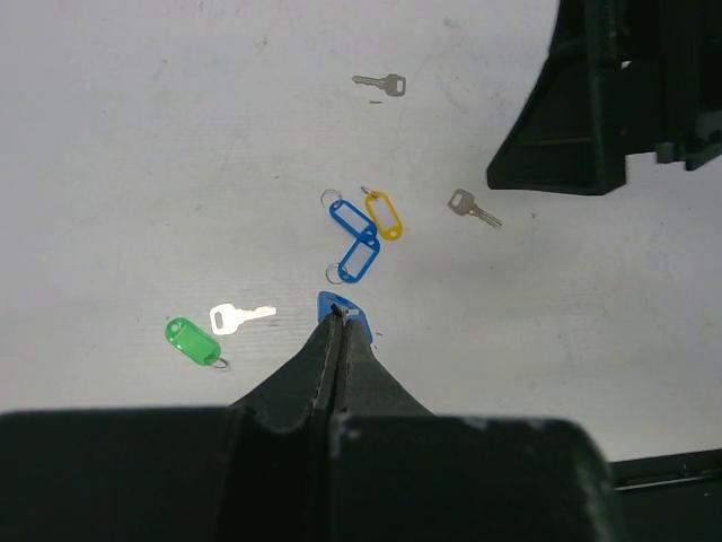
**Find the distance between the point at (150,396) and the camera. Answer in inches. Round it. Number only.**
13

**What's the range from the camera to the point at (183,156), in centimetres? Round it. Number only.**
39

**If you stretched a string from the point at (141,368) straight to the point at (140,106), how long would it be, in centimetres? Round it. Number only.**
24

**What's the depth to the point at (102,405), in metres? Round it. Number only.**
0.34

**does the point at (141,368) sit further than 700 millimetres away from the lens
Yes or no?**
No.

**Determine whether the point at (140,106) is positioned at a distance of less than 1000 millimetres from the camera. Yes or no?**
Yes.

